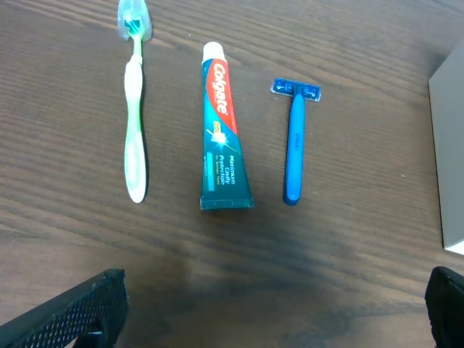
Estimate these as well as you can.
Input: If the toothpaste tube located at x=226, y=193 is going to bump into the blue razor located at x=304, y=92 by moving sideways, it has to move which way in the picture, left or right?
Output: right
Input: Which way, left or right in the camera's view, would the toothpaste tube located at x=226, y=193 move if kicked on the side turned away from the green toothbrush located at x=134, y=20?
Output: left
Input: If columns are counted from the image's left edge, is the green toothbrush located at x=134, y=20's column number minus the blue razor located at x=304, y=92's positive or negative?
Output: negative
